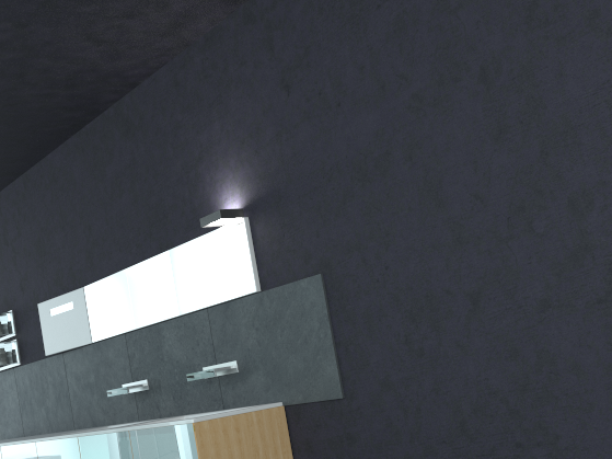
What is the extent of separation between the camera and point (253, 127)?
6728 millimetres

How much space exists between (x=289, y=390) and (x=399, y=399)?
1054 mm

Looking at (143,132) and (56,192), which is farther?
(56,192)

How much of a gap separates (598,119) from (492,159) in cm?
64

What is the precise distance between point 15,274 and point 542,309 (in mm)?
7020

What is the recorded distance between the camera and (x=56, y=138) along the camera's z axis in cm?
901

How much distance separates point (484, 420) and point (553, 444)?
450 mm

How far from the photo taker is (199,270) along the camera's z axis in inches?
288

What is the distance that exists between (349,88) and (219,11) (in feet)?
4.52

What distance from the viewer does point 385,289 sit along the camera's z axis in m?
5.74

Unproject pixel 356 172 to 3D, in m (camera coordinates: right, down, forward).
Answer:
(0.30, -0.34, 5.91)

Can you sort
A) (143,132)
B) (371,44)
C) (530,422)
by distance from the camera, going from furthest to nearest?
(143,132)
(371,44)
(530,422)

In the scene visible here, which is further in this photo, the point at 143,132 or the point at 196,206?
the point at 143,132

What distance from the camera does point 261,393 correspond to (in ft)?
22.2

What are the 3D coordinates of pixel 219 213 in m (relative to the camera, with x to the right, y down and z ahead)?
(-0.60, -0.11, 6.76)

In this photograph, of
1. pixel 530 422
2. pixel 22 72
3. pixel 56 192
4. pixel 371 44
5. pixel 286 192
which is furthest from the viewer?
pixel 56 192

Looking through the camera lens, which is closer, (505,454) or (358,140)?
(505,454)

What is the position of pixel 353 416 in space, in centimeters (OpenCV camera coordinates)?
(30, 117, 603)

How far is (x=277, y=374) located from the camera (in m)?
6.61

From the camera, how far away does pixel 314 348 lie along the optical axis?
20.6ft

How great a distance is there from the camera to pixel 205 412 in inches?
291

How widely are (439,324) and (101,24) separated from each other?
10.1 feet

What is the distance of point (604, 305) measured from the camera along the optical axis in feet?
15.0
